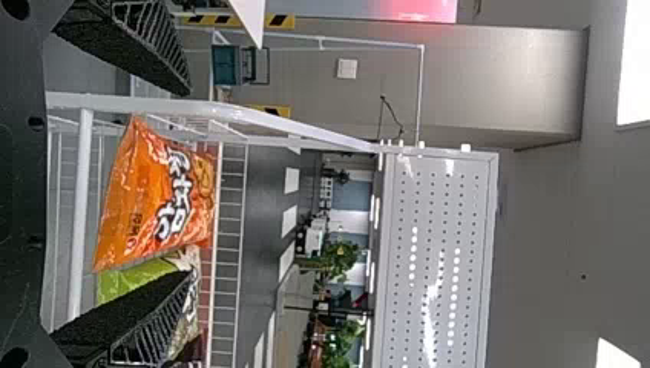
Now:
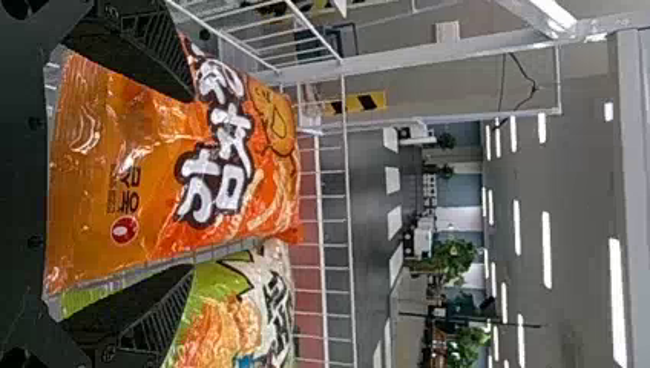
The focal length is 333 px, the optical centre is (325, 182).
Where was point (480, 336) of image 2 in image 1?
[356, 328]
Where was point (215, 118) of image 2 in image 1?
[175, 185]
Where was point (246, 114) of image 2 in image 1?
[189, 178]
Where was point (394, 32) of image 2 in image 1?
[304, 58]
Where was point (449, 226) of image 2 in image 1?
[339, 227]
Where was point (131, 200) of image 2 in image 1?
[135, 229]
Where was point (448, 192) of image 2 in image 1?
[342, 196]
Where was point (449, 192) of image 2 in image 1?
[343, 196]
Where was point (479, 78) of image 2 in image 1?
[366, 112]
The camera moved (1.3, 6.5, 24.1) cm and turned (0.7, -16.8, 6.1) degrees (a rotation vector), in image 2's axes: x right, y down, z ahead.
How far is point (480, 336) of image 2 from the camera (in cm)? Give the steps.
Same point in image 1: (356, 328)
Lens distortion: small
Without the rotation = (356, 328) rotated by (-0.7, 16.8, -6.1) degrees = (478, 335)
Disparity in x = 478 − 480 = -2 px, too small to triangulate
Depth ≈ 754.2 cm
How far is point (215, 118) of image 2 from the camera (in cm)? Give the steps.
Same point in image 1: (175, 185)
Lens distortion: small
Without the rotation = (175, 185) rotated by (-0.7, 16.8, -6.1) degrees = (283, 198)
Disparity in y = 198 − 118 = 80 px
Pixels from centre = 198 − 182 = 16 px
Depth = (focal length × move down − pixels from centre × move ahead) / disparity = (333 × 6.5 − 16 × 24.1) / 80 = (2164.5 − 385.6) / 80 = 1778.9 / 80 = 22.2 cm
